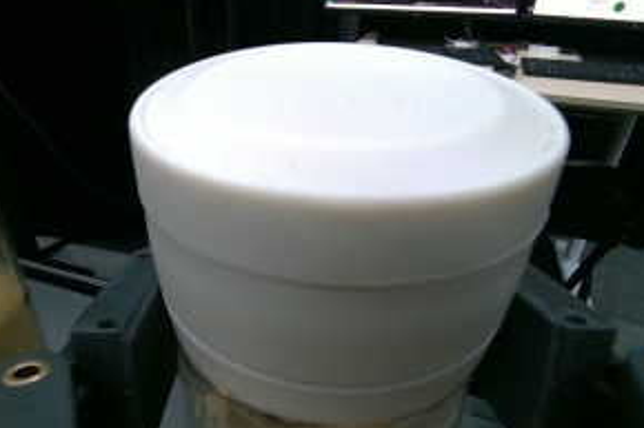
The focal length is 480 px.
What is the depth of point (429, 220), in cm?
5.0
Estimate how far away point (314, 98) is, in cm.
6.7
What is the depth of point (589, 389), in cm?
7.1
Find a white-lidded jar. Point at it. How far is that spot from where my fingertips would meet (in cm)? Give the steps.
Where the fingertips would meet: pixel (312, 267), depth ≈ 11.2 cm
White-lidded jar: pixel (349, 165), depth ≈ 5.3 cm
Forward = object depth − fingertip depth = 5.3 − 11.2 = -5.9 cm
Right of the fingertips ≈ -0.1 cm
Down from the fingertips ≈ -1.5 cm
Distance = √(forward² + right² + down²) = √((-5.9)² + (-0.1)² + (-1.5)²) = 6.1 cm
